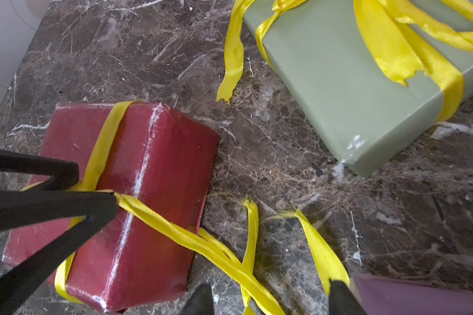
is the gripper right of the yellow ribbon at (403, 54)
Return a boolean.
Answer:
false
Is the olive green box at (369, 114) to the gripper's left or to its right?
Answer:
right
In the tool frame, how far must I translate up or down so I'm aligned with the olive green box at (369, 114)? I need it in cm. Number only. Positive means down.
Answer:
-3.8
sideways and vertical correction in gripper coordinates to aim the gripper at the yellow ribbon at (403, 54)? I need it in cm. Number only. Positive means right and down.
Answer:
[6.9, -6.6]
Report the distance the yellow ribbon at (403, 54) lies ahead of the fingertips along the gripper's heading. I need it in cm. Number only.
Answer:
8.1
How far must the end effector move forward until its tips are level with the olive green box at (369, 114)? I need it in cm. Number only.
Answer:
7.4
